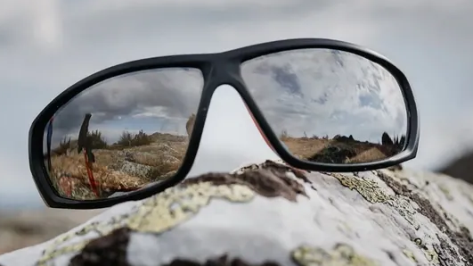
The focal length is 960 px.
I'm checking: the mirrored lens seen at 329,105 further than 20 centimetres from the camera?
Yep

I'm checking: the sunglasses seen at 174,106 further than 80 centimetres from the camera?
Nope

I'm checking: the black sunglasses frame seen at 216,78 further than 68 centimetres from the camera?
Nope

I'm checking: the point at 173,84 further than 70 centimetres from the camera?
Nope

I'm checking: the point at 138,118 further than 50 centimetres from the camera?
Nope

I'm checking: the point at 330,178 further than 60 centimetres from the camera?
Nope

